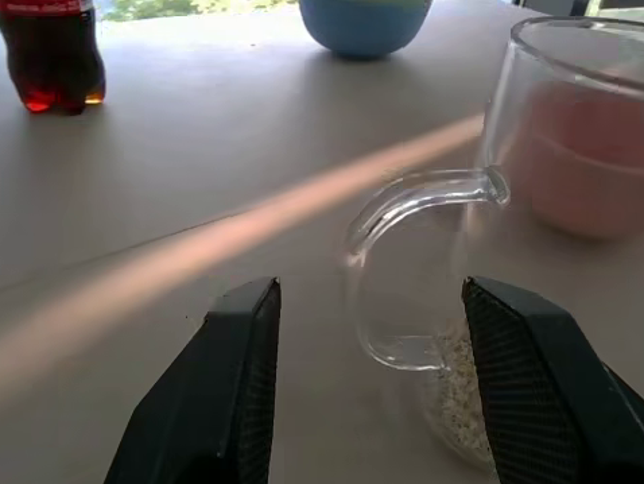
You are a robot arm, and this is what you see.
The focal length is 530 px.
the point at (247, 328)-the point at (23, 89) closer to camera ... point at (247, 328)
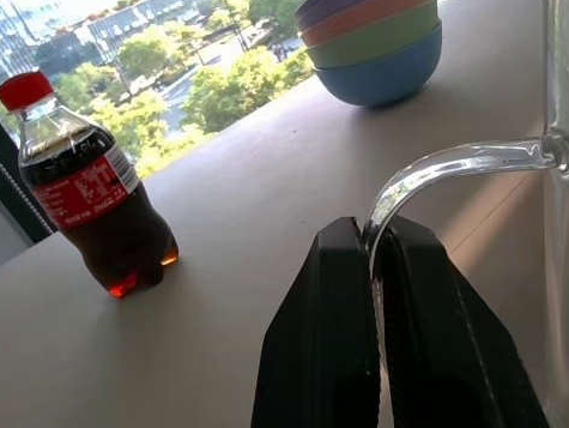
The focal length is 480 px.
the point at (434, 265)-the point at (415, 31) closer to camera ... point at (434, 265)
